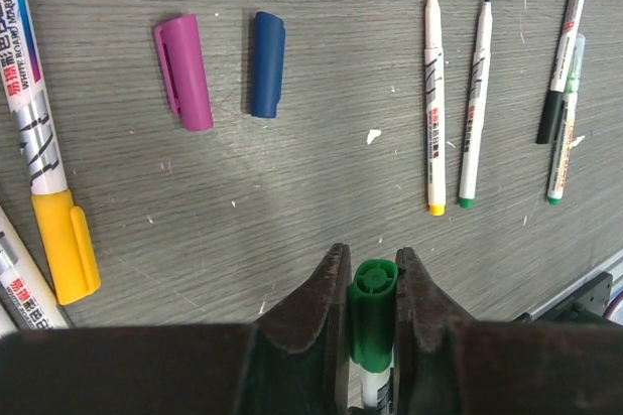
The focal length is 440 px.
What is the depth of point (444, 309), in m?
0.088
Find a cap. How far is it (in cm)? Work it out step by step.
Position in the image: (175, 33)
Edge pixels: (174, 19), (192, 130)
Size in pixels = √((192 - 174)² + (130 - 19)²) = 112 px
Real size ≈ 3.9 cm
Distance from the camera = focal length · real size / size in pixels = 440 · 3.9 / 112 = 15.3 cm
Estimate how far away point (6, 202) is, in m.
0.143
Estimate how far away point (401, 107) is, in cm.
24.2
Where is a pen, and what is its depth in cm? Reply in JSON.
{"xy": [63, 225], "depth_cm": 14.5}
